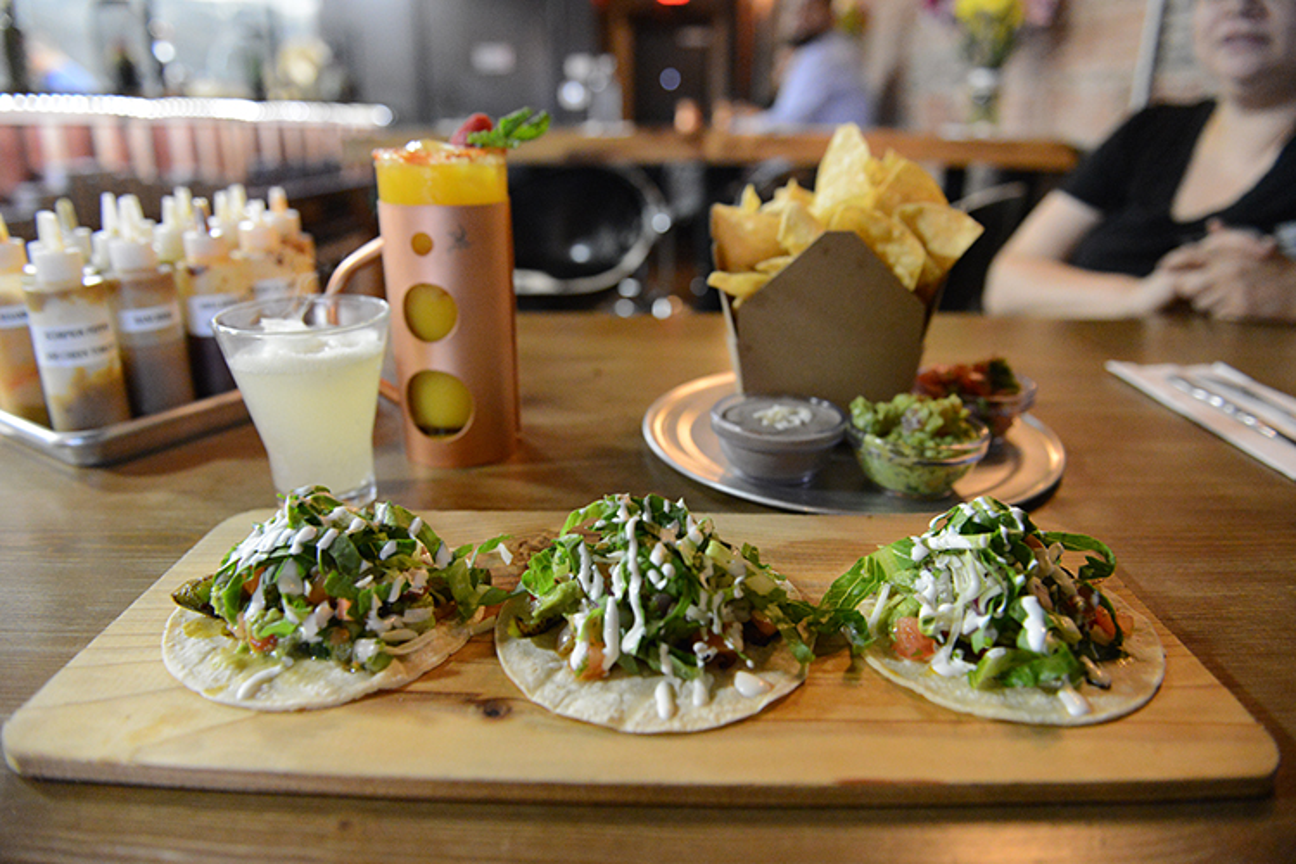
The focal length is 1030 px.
How far from the camera would you say the point at [1262, 660] is?
A: 0.40 meters B: 0.58 meters C: 0.84 meters D: 1.22 meters
A
Give me the depth of the point at [431, 201].
A: 0.52 meters B: 1.02 meters
A
What depth does the camera see the small bowl of guacamole @ [916, 443] at?
A: 0.27 meters B: 0.51 meters C: 0.14 meters D: 0.07 meters
B
Which is closer: the flour tortilla @ [298, 678], the cocktail glass @ [450, 299]?
A: the cocktail glass B: the flour tortilla
B
Answer this for the image: the cardboard chip box closer to the camera than the point at [413, 697]?
A: No B: Yes
A
